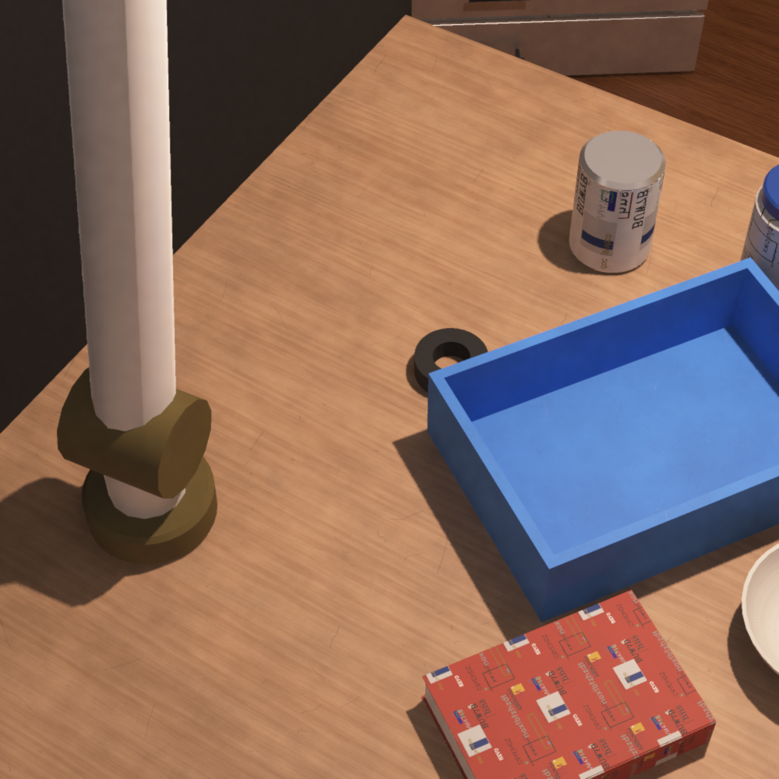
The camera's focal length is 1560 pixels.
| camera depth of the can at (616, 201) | 1.33 metres |
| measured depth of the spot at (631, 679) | 1.11 metres |
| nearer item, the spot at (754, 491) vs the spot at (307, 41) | the spot at (754, 491) |
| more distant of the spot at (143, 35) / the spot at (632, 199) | the spot at (632, 199) |
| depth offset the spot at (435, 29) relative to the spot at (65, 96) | 0.44 metres |
